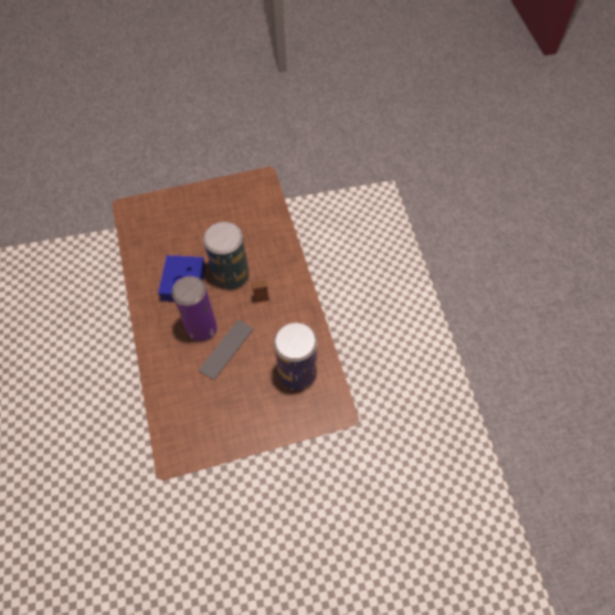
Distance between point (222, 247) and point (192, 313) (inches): 4.8
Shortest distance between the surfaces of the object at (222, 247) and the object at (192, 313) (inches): 2.4
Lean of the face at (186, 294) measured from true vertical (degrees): 89
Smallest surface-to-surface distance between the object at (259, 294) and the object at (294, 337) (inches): 4.6
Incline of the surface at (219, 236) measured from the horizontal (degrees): 0
